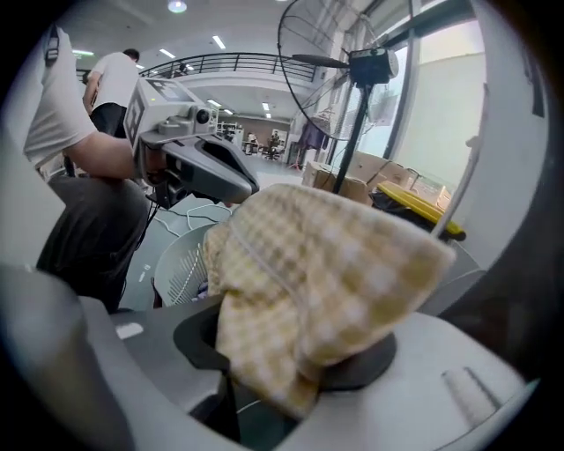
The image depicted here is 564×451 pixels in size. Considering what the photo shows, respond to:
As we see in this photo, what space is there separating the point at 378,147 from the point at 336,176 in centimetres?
116.5

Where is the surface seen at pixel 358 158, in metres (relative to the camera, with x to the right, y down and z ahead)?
(0.677, -0.580, 0.976)

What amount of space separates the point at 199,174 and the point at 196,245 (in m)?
0.394

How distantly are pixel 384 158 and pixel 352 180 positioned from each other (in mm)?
301

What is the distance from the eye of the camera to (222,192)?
0.383ft

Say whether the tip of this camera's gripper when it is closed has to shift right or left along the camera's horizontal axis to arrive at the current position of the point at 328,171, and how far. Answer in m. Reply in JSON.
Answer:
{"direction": "right", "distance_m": 0.327}

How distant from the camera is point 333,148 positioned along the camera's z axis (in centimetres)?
236.9

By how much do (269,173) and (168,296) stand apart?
243.6 centimetres

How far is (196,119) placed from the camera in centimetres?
12.0

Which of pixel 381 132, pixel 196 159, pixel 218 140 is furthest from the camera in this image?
pixel 381 132

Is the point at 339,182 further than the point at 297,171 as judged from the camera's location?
No

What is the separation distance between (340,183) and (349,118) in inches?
90.79

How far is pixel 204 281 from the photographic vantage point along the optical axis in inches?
19.54

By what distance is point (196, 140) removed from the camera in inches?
4.88

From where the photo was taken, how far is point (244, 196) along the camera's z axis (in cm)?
12.0

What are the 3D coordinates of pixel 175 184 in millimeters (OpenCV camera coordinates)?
(-140, -57, 149)

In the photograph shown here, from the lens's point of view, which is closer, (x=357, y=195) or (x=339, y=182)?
(x=339, y=182)

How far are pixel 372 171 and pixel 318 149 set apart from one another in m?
2.381

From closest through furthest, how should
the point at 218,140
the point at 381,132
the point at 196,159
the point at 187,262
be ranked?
the point at 196,159 < the point at 218,140 < the point at 187,262 < the point at 381,132

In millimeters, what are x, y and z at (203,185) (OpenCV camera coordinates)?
(-72, -39, 113)

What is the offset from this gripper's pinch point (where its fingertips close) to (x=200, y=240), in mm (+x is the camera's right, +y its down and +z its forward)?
(-269, -2, 318)

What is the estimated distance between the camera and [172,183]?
0.475ft

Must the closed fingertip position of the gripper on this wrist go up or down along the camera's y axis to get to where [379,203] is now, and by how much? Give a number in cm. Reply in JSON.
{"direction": "up", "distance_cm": 15.2}

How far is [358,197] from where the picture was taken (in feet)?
2.773

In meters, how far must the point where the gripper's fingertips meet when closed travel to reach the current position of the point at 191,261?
0.436

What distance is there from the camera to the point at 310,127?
2.422 meters

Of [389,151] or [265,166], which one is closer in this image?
[389,151]
